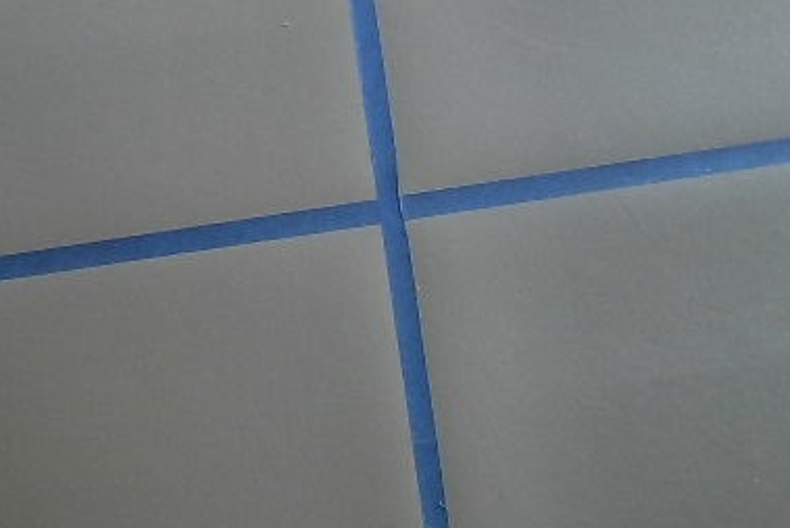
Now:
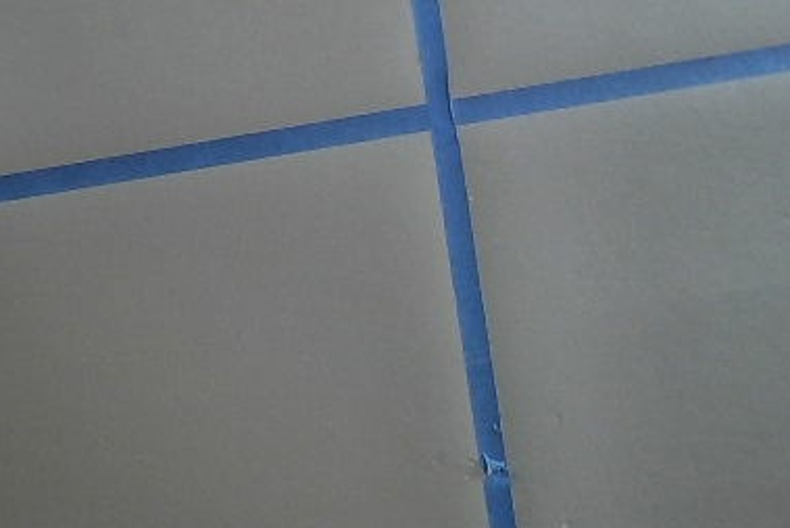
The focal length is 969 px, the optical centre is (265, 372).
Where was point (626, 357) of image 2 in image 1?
[562, 438]
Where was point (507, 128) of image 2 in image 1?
[452, 223]
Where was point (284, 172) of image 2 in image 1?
[244, 260]
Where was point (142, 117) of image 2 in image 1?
[111, 207]
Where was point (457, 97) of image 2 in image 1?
[406, 193]
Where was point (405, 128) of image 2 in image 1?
[357, 221]
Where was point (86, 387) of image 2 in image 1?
[54, 459]
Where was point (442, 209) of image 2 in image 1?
[392, 297]
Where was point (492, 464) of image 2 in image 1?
out of view
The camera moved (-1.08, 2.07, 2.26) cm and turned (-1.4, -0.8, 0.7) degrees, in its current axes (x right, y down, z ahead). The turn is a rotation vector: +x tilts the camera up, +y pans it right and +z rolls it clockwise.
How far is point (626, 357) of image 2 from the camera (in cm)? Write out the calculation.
Match in image 1: (562, 438)
Lens distortion: small
Corrected for the turn = (562, 438) rotated by (1.4, 0.8, -0.7) degrees = (577, 411)
Parallax in y = 411 − 357 = 54 px
Pixels from centre = 411 − 372 = 39 px
Depth = (focal length × move down − pixels from centre × move ahead) / parallax = (969 × 2.07 − 39 × 2.26) / 54 = (2005.83 − 88.14) / 54 = 1917.69 / 54 = 35.5 cm
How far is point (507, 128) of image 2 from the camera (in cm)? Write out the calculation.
Match in image 1: (452, 223)
Lens distortion: small
Corrected for the turn = (452, 223) rotated by (1.4, 0.8, -0.7) degrees = (465, 196)
Parallax in y = 196 − 128 = 68 px
Pixels from centre = 196 − 372 = -176 px
Depth = (focal length × move down − pixels from centre × move ahead) / parallax = (969 × 2.07 − (-176) × 2.26) / 68 = (2005.83 − (-397.76)) / 68 = 2403.59 / 68 = 35.3 cm
